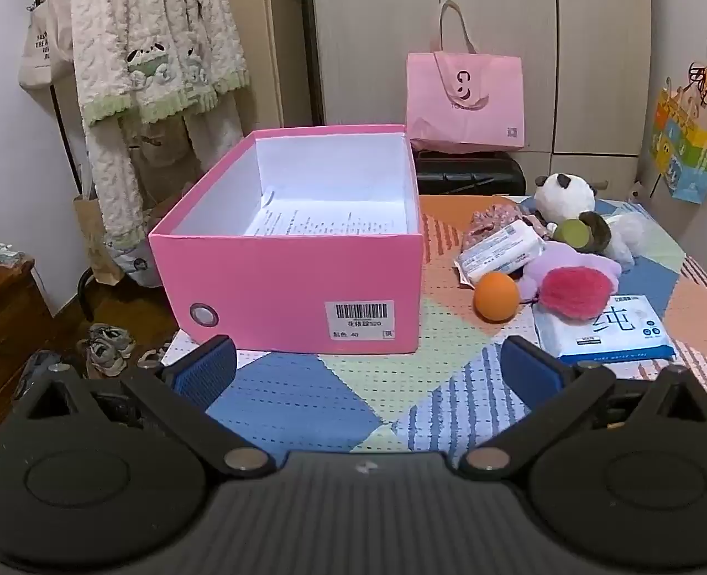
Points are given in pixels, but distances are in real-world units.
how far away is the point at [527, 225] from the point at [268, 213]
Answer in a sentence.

The point at [527, 225] lies at a distance from the point at [268, 213] of about 32.7 centimeters.

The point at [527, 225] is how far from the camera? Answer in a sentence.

From the viewpoint of this photo, the point at [527, 225] is 37.9 centimeters away.

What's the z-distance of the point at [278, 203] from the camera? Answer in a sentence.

Measured from the camera, the point at [278, 203] is 55.4 centimeters away.

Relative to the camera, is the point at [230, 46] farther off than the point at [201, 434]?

yes

